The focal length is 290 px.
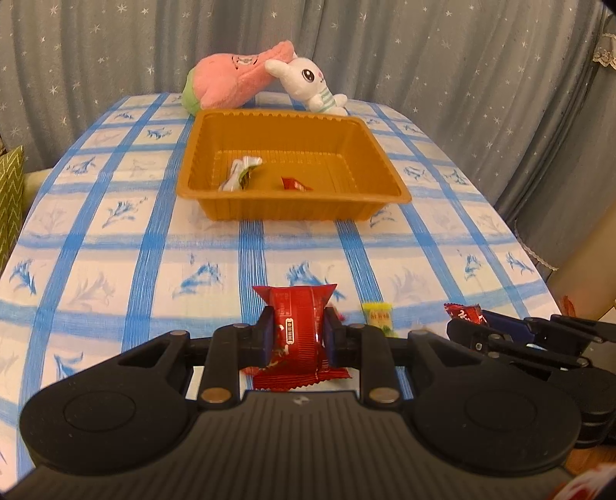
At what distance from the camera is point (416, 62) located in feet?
2.35

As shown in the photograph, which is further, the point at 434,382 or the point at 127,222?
the point at 127,222

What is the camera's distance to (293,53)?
1.574 feet

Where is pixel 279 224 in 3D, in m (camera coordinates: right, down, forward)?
(-0.025, -0.023, 0.349)

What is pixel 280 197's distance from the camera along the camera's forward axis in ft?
0.96

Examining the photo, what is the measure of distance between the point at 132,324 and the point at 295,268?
0.583 ft

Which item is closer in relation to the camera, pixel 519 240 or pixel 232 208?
pixel 232 208

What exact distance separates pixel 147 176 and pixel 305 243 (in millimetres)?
255

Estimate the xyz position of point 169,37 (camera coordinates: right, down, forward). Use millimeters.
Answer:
(-346, -545, 555)

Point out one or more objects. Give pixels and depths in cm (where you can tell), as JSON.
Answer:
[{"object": "bright red snack packet", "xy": [295, 331], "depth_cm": 13.6}, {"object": "table", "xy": [116, 239], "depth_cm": 29.0}, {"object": "small red candy", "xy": [295, 184]}, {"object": "pink plush", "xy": [231, 79], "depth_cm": 46.2}, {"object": "white-green wrapper", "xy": [240, 174], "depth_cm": 35.9}, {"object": "orange tray", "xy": [381, 179], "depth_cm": 37.3}]

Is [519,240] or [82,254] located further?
[519,240]

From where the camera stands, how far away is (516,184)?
1080mm

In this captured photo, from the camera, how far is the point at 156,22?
499 mm

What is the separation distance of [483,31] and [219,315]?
1130 millimetres

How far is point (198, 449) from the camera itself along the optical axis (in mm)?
42

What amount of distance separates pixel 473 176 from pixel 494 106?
33.7cm

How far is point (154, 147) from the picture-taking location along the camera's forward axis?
0.43 meters

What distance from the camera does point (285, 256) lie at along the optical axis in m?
0.32
